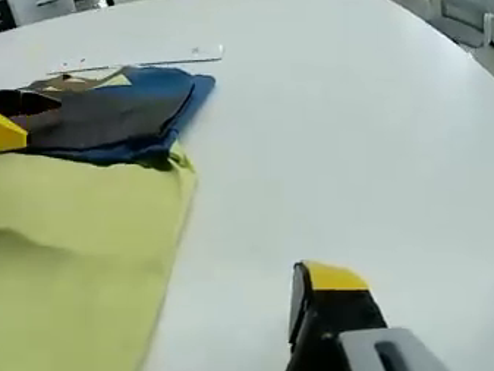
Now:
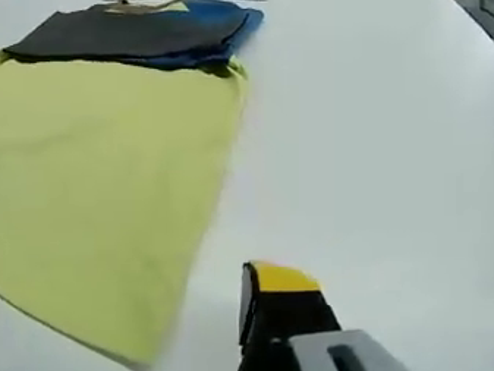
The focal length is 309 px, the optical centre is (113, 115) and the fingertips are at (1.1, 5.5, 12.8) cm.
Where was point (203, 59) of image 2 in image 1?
[140, 151]
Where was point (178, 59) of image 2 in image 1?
[114, 151]
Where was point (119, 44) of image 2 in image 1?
[54, 134]
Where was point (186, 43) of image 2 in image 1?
[123, 131]
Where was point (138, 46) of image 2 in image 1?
[73, 135]
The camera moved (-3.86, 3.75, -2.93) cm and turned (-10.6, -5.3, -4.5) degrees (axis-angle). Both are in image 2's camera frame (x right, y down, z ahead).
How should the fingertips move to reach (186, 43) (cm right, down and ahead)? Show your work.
Same point in image 1: (123, 131)
Lens distortion: too large to triangulate
Depth by eye: about 29.9 cm
Right of the camera: about 7.4 cm
Down from the camera: about -7.3 cm
From the fingertips = (right, down, depth) - fingertips = (7.4, -7.3, 29.9) - (1.1, 5.5, 12.8) = (6.3, -12.8, 17.1) cm
Is that point where the fingertips would close? no
